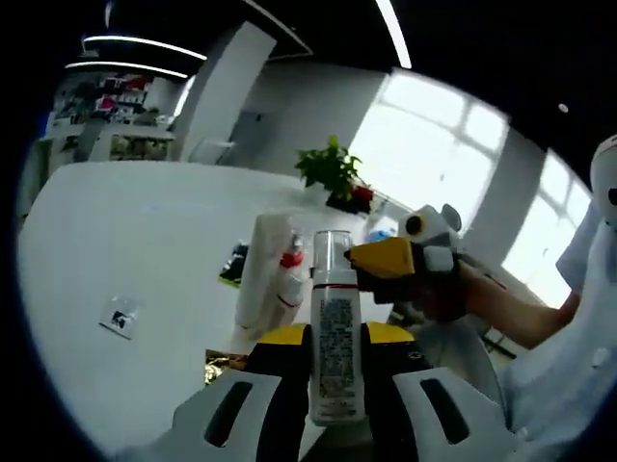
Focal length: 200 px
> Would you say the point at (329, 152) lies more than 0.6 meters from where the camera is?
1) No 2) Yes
2
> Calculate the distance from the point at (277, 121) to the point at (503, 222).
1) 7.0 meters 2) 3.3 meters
2
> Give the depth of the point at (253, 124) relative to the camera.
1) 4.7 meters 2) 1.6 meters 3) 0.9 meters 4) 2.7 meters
4
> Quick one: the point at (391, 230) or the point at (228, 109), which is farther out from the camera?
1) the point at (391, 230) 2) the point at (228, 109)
2
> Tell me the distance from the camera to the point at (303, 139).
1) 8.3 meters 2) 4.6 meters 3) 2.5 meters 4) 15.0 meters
3
